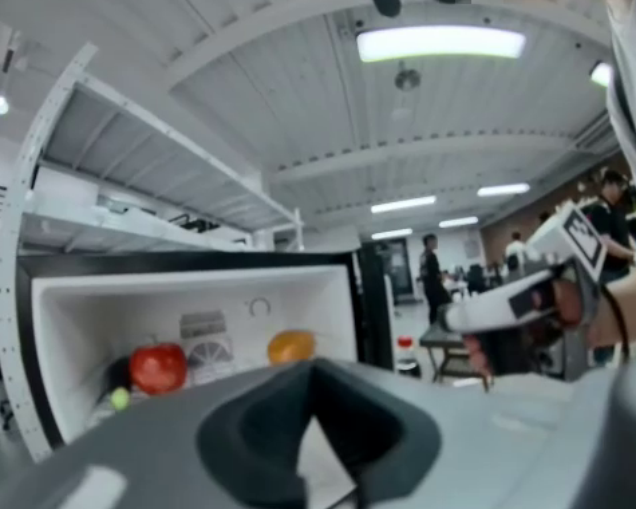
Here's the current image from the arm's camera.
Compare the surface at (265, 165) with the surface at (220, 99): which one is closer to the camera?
the surface at (220, 99)
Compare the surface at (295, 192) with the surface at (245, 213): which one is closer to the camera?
the surface at (245, 213)
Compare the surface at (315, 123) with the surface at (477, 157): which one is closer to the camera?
the surface at (315, 123)
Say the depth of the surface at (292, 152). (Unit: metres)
2.43 meters
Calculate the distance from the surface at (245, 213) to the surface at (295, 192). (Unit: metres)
2.08 meters
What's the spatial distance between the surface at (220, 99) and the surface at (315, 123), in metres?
1.00 meters
